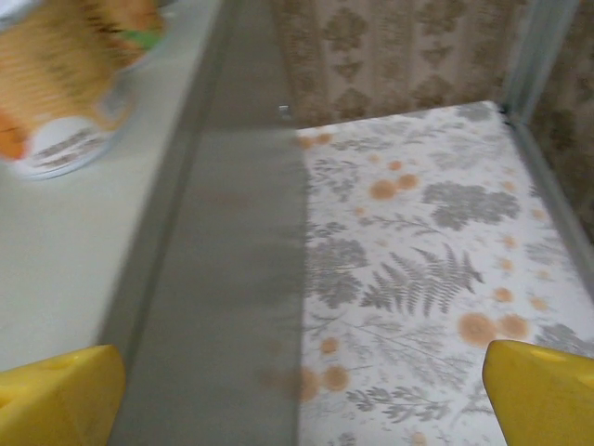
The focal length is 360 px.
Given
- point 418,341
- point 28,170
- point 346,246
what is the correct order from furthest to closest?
point 346,246 > point 418,341 > point 28,170

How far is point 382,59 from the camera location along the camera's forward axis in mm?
586

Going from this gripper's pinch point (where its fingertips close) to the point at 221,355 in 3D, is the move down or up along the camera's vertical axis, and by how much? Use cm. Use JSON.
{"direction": "down", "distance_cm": 4.0}

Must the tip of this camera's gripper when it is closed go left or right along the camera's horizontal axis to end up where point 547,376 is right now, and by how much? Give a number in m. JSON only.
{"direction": "right", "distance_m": 0.048}

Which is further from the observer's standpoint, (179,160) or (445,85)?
(445,85)

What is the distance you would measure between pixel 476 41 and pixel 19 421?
0.678 m

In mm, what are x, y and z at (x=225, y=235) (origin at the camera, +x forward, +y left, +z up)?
(227, 46, -8)

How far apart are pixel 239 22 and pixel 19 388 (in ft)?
0.944

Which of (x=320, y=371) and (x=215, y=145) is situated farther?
(x=320, y=371)

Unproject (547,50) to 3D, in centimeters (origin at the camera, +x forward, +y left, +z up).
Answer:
(53.5, -36.9, 25.7)

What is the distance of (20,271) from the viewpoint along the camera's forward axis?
0.139 metres

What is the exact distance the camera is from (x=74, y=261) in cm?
13.6

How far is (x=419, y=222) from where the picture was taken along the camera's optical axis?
20.52 inches

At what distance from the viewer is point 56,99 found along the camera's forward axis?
14.8 cm

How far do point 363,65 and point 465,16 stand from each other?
0.162 metres

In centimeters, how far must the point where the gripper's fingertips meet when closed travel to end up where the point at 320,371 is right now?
36.7

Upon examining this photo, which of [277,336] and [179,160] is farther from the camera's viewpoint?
[277,336]

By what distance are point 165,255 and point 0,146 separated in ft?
0.274

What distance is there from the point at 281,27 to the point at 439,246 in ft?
1.302

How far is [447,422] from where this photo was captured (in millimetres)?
379

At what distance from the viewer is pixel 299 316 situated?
44.6 cm

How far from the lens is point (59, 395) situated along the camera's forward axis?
7.1 cm

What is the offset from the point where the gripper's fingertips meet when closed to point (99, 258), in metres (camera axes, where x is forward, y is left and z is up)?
(0.041, 0.076, 0.022)

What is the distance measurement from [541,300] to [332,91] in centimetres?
44.8

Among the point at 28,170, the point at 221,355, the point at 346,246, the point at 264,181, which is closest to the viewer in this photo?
the point at 28,170

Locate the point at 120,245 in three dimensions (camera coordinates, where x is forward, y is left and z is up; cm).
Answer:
(13.6, 6.8, -0.9)

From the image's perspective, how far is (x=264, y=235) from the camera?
0.316m
